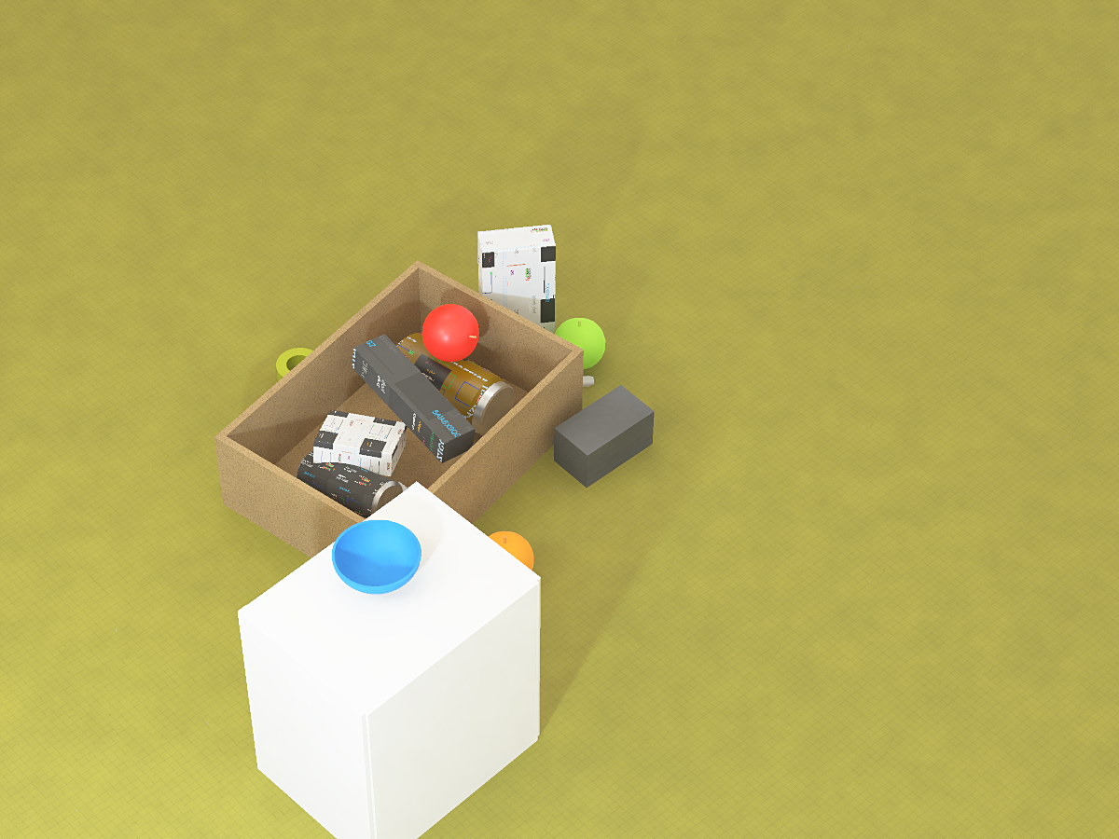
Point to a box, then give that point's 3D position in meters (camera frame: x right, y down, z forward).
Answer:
(519,271), at (-0.049, -0.183, 3.200)

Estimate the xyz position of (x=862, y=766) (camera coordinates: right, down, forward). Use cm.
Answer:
(33.7, 38.7, 287.0)

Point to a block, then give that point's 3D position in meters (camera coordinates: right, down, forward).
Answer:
[603,435], at (0.054, 0.020, 3.126)

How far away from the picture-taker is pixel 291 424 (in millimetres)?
3152

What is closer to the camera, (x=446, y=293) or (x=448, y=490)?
(x=448, y=490)

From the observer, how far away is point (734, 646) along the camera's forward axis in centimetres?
298.3

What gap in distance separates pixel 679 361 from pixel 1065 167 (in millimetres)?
664

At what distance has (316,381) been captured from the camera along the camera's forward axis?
3155 mm

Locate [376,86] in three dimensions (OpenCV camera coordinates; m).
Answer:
(-0.260, -0.473, 3.661)

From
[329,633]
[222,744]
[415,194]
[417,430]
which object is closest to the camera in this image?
[329,633]

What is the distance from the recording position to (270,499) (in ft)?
9.978

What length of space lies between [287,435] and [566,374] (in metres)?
0.350

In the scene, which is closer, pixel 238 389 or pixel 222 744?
pixel 222 744

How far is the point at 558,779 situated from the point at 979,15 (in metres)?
1.495

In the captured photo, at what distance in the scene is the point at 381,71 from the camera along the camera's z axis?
3683mm

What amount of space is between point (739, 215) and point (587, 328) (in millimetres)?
352

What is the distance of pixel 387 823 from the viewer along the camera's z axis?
272.7cm

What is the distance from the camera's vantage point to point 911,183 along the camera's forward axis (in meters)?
3.533

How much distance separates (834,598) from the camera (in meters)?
3.033
